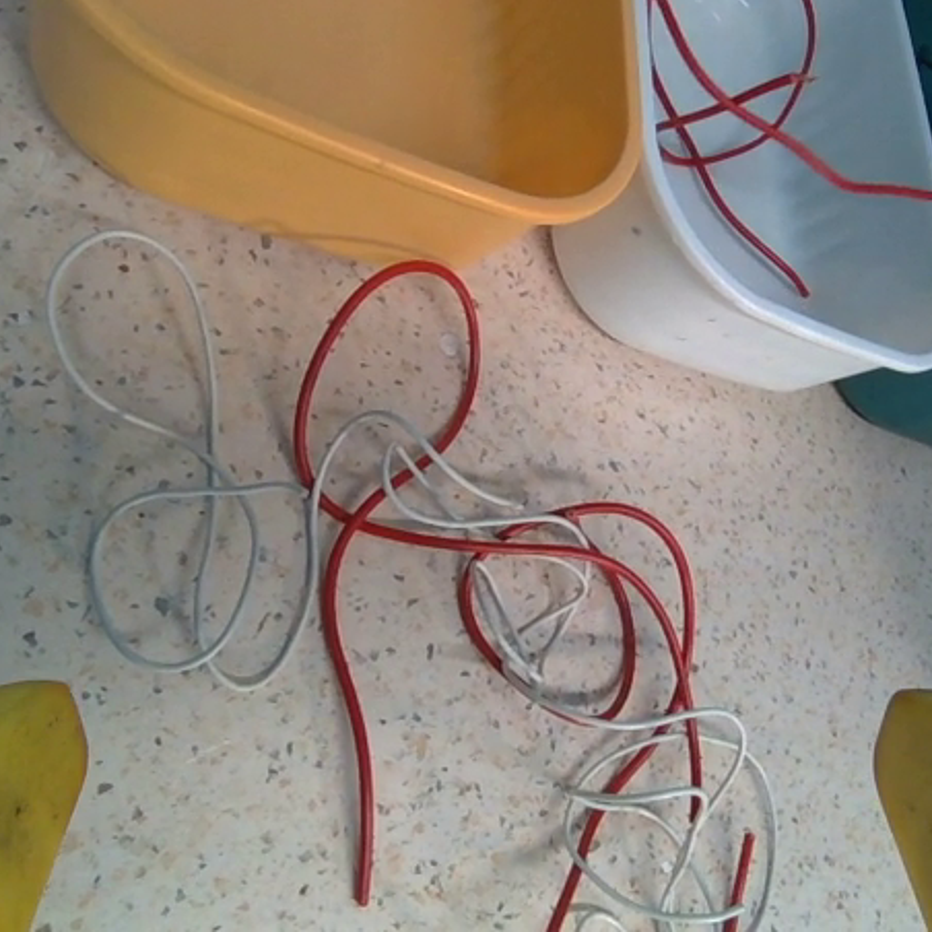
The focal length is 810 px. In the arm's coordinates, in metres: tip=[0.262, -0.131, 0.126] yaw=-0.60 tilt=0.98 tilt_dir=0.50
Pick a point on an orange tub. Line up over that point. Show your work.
Orange tub: pixel (322, 128)
Where the gripper would land: (194, 731)
Offset right in the picture ≈ -0.007 m, after correcting for the viewing angle (in raw pixels, the point is right of the landing spot)
Offset up in the picture ≈ 0.119 m
Picture right, in the arm's axes = (cos(yaw), sin(yaw)) = (cos(-0.60), sin(-0.60)) = (0.825, -0.565)
Picture up, in the arm's axes = (-sin(yaw), cos(yaw)) = (0.565, 0.825)
Move = offset right × picture right + offset up × picture up = -0.007 × (0.825, -0.565) + 0.119 × (0.565, 0.825) = (0.061, 0.102) m
Target = tip + move = (0.262, -0.131) + (0.061, 0.102) = (0.323, -0.029) m
Length of the move = √(0.061² + 0.102²) = 0.119 m
Lined up to begin with (within 0.02 m)? 0.119 ≥ 0.02, so no
